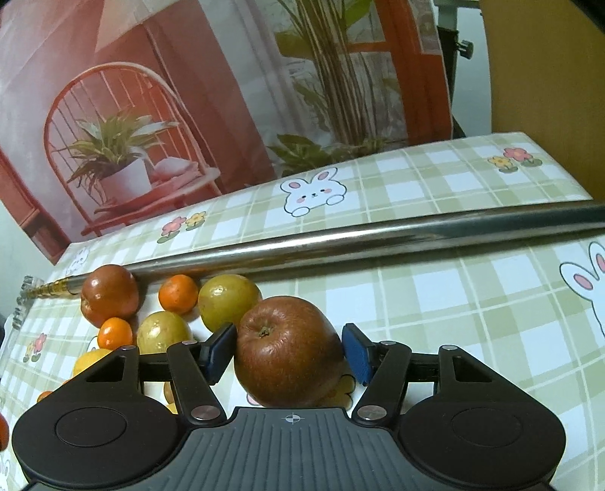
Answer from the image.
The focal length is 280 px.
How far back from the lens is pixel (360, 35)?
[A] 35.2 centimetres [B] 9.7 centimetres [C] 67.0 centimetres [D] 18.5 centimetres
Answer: [A]
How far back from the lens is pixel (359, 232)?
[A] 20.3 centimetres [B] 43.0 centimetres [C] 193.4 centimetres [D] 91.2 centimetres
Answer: [A]
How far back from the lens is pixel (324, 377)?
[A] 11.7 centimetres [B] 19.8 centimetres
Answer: [A]
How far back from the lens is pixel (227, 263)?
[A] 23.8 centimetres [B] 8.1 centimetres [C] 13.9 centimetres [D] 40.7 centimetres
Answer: [A]
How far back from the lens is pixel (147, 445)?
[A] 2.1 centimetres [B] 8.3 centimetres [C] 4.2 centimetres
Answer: [C]
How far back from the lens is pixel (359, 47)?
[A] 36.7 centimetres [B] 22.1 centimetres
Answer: [A]
